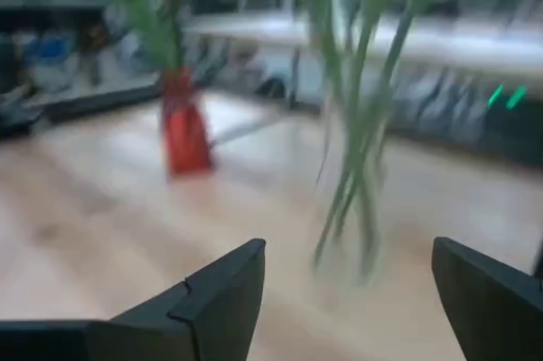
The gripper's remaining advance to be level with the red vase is 27.0 cm.
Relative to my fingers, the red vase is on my left.
